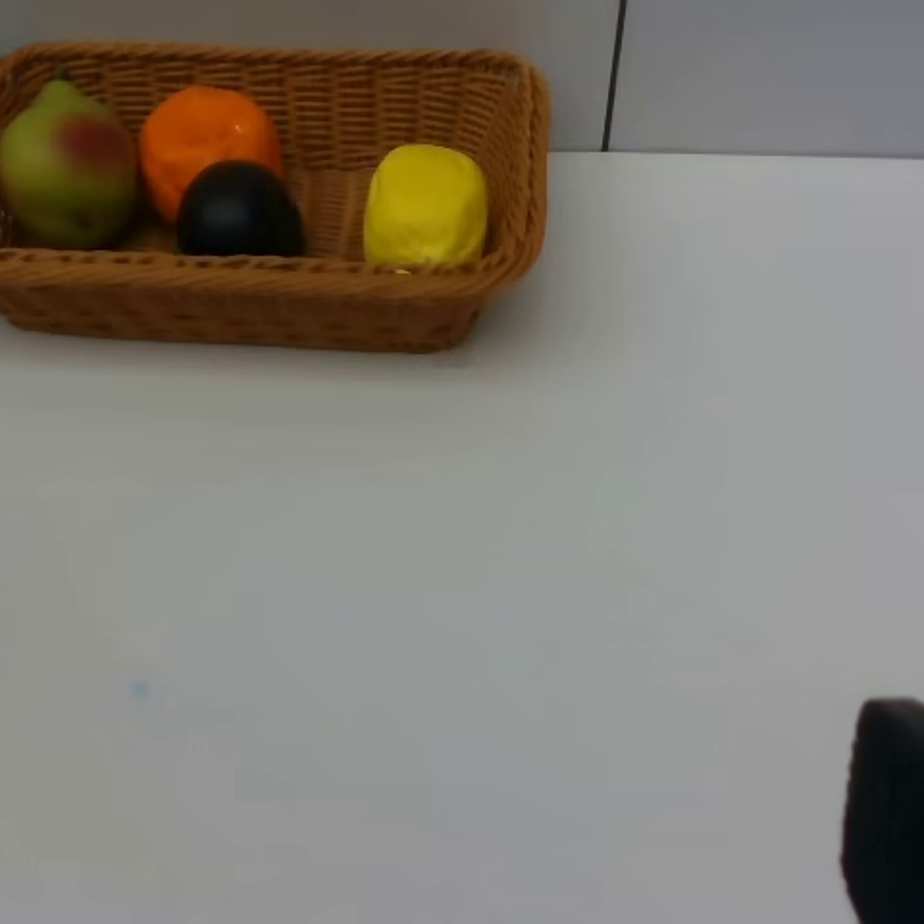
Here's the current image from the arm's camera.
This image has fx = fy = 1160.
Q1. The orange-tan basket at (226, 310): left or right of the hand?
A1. left

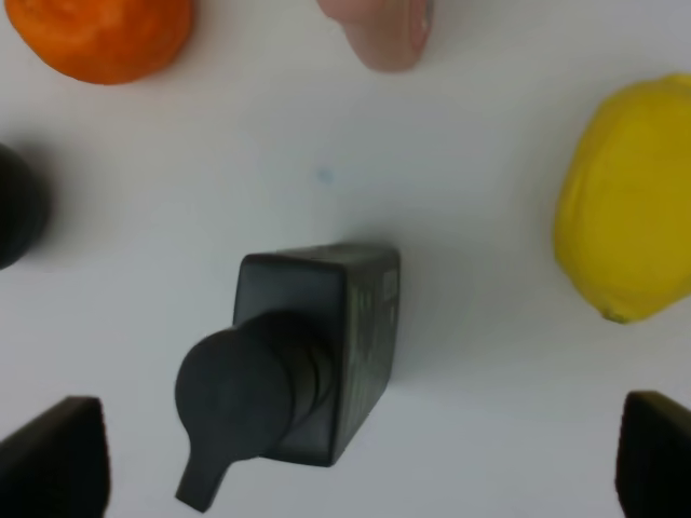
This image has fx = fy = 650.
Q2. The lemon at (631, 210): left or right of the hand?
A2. right

